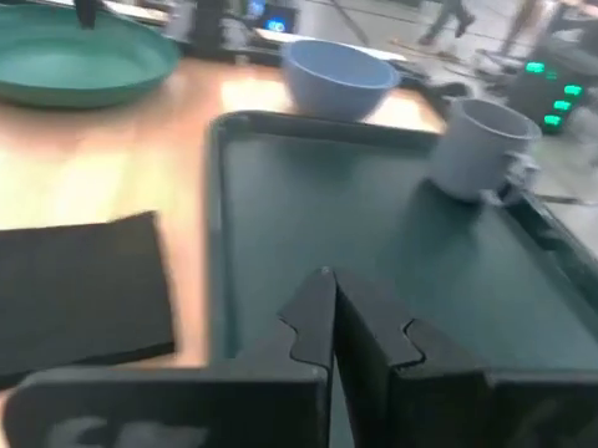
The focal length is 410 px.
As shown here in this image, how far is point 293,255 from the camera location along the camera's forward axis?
0.326 metres

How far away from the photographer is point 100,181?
0.346m

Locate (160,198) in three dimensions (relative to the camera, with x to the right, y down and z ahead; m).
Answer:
(-0.120, -0.022, 0.346)

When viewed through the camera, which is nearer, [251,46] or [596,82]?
[251,46]

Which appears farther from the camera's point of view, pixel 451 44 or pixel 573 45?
pixel 451 44

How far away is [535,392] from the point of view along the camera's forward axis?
0.034 metres

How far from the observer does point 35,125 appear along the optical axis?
0.389 m

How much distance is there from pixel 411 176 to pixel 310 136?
0.129 metres

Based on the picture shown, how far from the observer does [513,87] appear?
3264mm

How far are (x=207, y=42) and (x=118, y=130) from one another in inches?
10.65

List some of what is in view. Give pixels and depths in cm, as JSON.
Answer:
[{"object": "mug", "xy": [480, 151], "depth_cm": 40.5}, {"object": "tray", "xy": [394, 261], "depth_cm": 34.7}]

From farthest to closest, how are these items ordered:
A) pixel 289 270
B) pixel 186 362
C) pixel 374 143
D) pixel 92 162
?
1. pixel 374 143
2. pixel 92 162
3. pixel 289 270
4. pixel 186 362

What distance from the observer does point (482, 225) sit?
1.392 feet

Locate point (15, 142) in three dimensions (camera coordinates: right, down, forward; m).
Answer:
(-0.259, -0.075, 0.362)

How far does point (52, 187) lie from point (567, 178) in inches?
110.59

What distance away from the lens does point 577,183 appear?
95.08 inches

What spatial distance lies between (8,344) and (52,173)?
17.0cm

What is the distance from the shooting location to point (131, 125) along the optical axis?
42.7 centimetres
